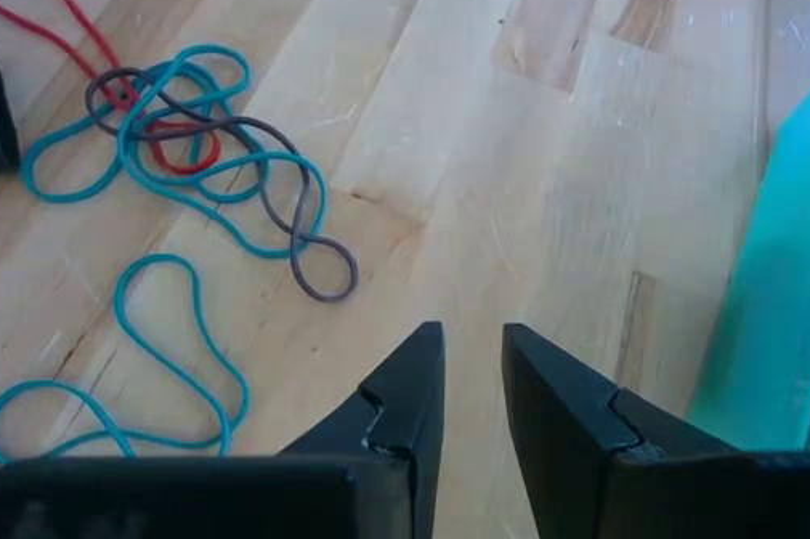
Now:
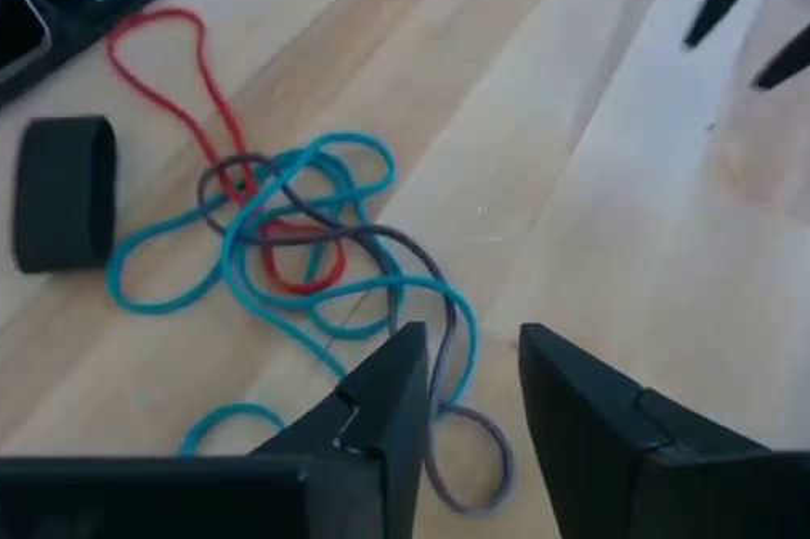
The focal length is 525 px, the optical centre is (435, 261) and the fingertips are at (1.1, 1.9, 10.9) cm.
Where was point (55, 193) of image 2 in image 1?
out of view
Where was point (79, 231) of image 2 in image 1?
out of view
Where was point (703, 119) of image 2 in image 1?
[496, 15]
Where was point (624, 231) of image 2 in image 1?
[435, 105]
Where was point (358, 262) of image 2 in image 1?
[230, 146]
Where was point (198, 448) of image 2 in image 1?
[126, 292]
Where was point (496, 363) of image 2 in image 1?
[341, 207]
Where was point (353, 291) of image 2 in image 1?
[229, 167]
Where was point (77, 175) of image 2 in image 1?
out of view
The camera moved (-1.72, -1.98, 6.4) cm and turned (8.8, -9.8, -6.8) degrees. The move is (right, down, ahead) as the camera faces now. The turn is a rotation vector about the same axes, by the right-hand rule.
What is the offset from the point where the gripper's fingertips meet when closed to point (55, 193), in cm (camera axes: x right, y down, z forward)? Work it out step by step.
Match in image 1: out of view, so can't triangulate
Estimated depth ≈ 14.7 cm
Right of the camera ≈ -10.8 cm
Down from the camera ≈ -1.9 cm
Offset = (right, down, depth) − fingertips = (-10.8, -1.9, 14.7) − (1.1, 1.9, 10.9) = (-11.9, -3.8, 3.8) cm
If I closed now, would that point be between the fingertips? no
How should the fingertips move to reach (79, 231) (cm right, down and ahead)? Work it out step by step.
Match in image 1: out of view, so can't triangulate
Estimated depth ≈ 14.4 cm
Right of the camera = (x − centre x) × depth / focal length = (79 − 435) × 14.4 / 525 = -9.8 cm
Down from the camera = (y − centre y) × depth / focal length = (231 − 261) × 14.4 / 525 = -0.8 cm
Offset = (right, down, depth) − fingertips = (-9.8, -0.8, 14.4) − (1.1, 1.9, 10.9) = (-10.9, -2.7, 3.5) cm
If I closed now, would that point be between the fingertips? no
